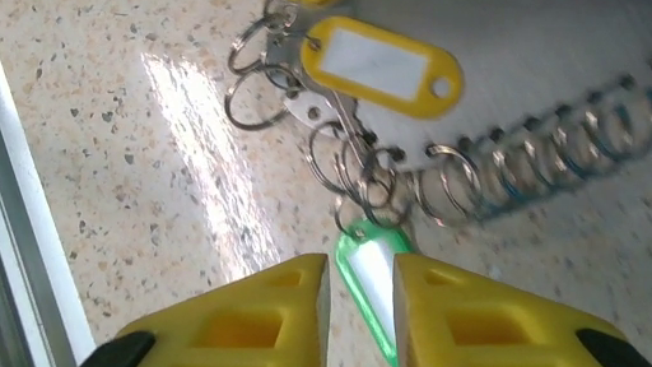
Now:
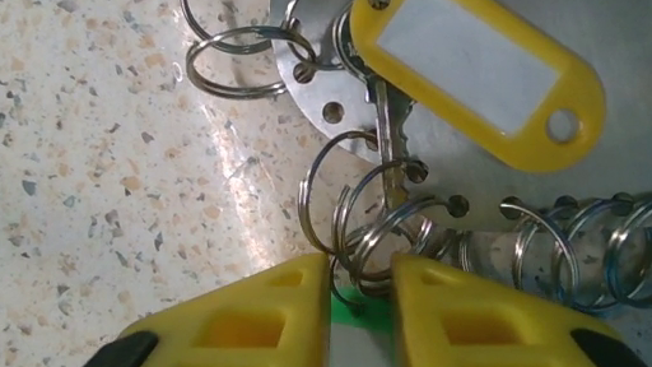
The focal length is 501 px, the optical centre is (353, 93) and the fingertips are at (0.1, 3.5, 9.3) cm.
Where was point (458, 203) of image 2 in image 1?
[397, 153]
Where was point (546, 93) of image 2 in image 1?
[423, 71]
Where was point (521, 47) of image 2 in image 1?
[402, 49]
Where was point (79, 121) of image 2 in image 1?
[162, 109]
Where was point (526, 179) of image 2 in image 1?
[432, 125]
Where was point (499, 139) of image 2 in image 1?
[404, 103]
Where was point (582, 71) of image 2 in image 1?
[441, 54]
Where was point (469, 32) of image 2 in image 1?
[370, 49]
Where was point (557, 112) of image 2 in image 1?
[434, 80]
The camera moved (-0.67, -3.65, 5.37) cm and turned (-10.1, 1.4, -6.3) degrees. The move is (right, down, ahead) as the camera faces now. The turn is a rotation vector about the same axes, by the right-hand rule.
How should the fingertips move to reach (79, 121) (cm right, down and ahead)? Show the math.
In image 1: (162, 109)
Lens distortion: small
Corrected for the turn = (162, 109) rotated by (10.1, -1.4, 6.3) degrees = (149, -2)
Parallax in y = -2 − 121 = -123 px
Pixels from centre = -2 − 93 = -95 px
Depth = (focal length × move down − pixels from centre × move ahead) ÷ parallax = (501 × (-3.65) − (-95) × 5.37) ÷ (-123) = (-1828.65 − (-510.15)) ÷ (-123) = -1318.5 ÷ (-123) = 10.7 cm
Right of the camera = (x − centre x) × depth ÷ focal length = (79 − 353) × 10.7 ÷ 501 = -5.9 cm
Down from the camera = (y − centre y) × depth ÷ focal length = (121 − 93) × 10.7 ÷ 501 = 0.6 cm
From the fingertips = (right, down, depth) − fingertips = (-5.9, 0.6, 10.7) − (0.1, 3.5, 9.3) = (-6.0, -2.9, 1.4) cm
If I closed now, would that point be between the fingertips? no
